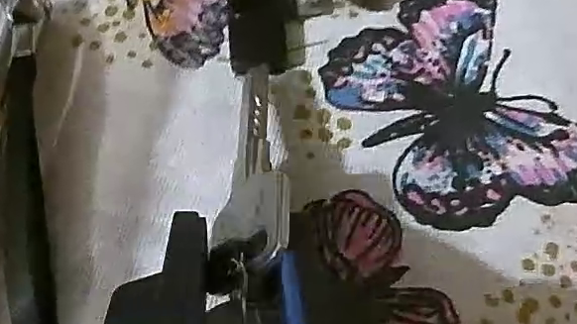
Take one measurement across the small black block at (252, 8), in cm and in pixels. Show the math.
Actual size ~ 1.9 cm
Edge pixels: (227, 10), (295, 7)
Size in the image = sqrt((295 - 227)**2 + (10 - 7)**2) = 68 px
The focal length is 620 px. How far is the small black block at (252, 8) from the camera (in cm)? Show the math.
Distance from the camera = focal length * actual size / size in the image = 620 * 1.9 / 68 = 17.3 cm
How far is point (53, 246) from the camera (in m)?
0.138
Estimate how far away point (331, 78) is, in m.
0.158
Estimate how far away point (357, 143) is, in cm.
14.6
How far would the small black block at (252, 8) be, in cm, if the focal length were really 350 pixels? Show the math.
Distance from the camera = focal length * actual size / size in the image = 350 * 1.9 / 68 = 9.8 cm
